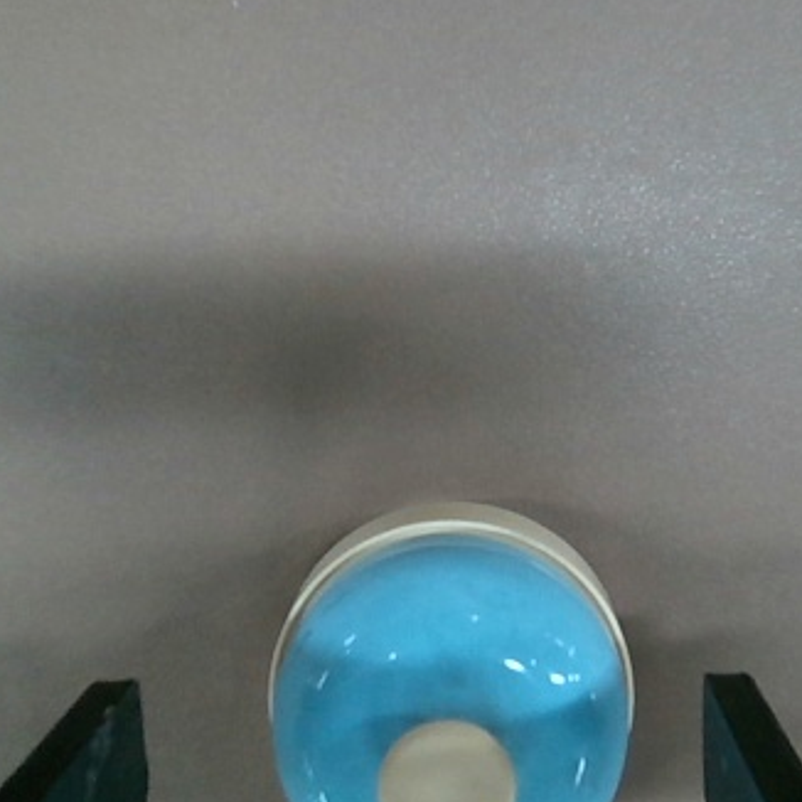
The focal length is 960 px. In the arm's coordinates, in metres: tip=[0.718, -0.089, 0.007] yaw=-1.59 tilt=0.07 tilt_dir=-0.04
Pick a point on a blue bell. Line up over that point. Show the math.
Blue bell: pixel (451, 707)
Going straight down, the gripper lands at: (422, 694)
Gap right in the picture ≈ 0.006 m
Gap up in the picture ≈ 0.008 m
Picture right, in the arm's axes = (cos(yaw), sin(yaw)) = (cos(-1.59), sin(-1.59)) = (-0.019, -1.000)
Picture up, in the arm's axes = (-sin(yaw), cos(yaw)) = (1.000, -0.019)
Move = gap right × picture right + gap up × picture up = 0.006 × (-0.019, -1.000) + 0.008 × (1.000, -0.019) = (0.008, -0.006) m
Goal = tip + move = (0.718, -0.089) + (0.008, -0.006) = (0.726, -0.095) m
Distance to move = √(0.008² + (-0.006)²) = 0.010 m
Already lined up (within 0.02 m)? 0.010 < 0.02, so yes
